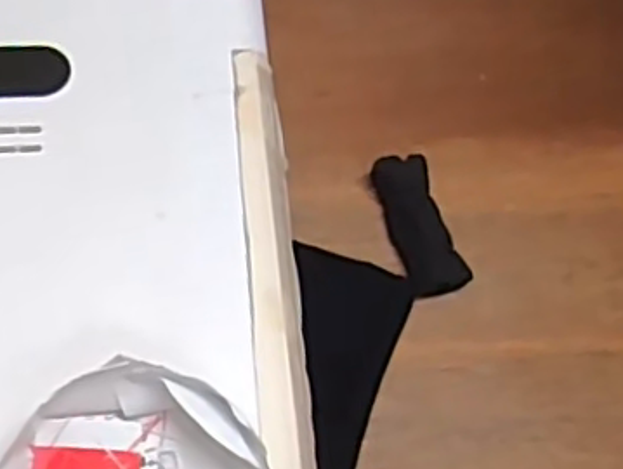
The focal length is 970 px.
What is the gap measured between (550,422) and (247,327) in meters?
0.312

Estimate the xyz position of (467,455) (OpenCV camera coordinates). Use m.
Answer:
(0.124, 0.177, 0.777)

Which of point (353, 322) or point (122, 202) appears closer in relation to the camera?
point (122, 202)

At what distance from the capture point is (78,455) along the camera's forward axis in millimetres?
548

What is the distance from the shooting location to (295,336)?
2.055 ft

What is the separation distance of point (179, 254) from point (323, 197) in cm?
24.4

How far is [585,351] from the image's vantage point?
0.822m

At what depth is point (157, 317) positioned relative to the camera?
61.2 centimetres

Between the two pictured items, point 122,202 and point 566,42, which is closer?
point 122,202

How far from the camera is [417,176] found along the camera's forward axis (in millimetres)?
851

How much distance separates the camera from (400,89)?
925 millimetres

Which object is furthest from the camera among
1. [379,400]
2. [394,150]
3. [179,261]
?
[394,150]

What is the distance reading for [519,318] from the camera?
84.1 cm

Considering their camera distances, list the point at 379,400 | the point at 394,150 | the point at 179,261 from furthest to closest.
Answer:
the point at 394,150 → the point at 379,400 → the point at 179,261

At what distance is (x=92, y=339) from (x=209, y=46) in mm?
231

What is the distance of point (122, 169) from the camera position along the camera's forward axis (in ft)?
2.128

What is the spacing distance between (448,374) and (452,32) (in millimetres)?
348

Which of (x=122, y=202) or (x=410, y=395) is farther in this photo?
(x=410, y=395)

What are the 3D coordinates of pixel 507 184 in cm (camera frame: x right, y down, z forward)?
(17.5, -4.3, 90.7)

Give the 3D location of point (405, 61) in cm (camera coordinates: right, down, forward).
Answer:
(8.6, -16.1, 94.0)

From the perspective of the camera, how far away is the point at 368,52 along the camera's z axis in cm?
93.9

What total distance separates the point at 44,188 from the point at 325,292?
0.879ft

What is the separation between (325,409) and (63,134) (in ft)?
0.970
